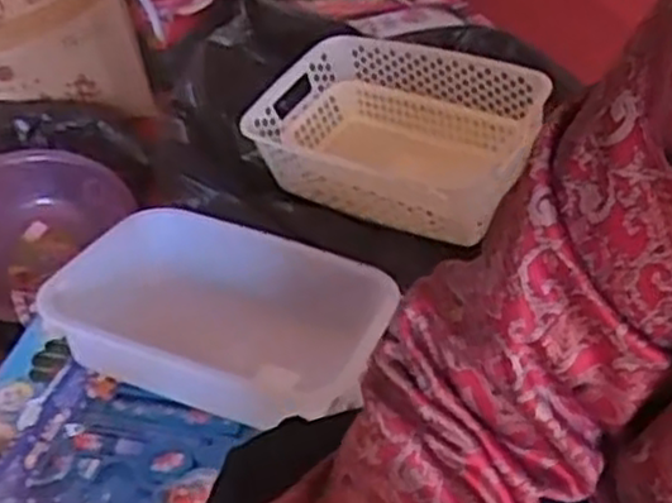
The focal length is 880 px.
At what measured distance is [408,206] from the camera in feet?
2.828

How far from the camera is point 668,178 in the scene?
0.241 metres

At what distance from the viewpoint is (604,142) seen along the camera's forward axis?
260 millimetres

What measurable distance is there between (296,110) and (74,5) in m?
0.421

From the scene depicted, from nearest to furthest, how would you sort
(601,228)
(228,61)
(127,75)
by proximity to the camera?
(601,228) < (228,61) < (127,75)

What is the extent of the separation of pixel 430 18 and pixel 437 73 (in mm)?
387

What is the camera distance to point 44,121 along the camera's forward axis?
121.8 centimetres

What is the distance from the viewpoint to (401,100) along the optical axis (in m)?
1.045

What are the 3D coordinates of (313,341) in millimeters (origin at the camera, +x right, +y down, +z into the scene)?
(-21, 86, 838)

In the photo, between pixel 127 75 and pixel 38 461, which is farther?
pixel 127 75

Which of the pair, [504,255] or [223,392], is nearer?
[504,255]

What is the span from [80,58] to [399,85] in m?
0.517

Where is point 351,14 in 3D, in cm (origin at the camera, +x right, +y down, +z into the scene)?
(2.4, -36.7, 135.0)

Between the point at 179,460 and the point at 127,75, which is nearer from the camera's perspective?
the point at 179,460

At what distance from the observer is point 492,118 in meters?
0.965

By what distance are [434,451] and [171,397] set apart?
520 mm

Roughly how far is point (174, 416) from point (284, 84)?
0.421 m

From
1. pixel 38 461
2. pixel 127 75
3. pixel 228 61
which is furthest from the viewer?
pixel 127 75

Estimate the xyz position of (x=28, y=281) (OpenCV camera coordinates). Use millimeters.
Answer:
(-380, 37, 1112)

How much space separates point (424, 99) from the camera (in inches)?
40.37

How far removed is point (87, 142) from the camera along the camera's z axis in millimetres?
1218

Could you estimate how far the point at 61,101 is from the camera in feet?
4.241
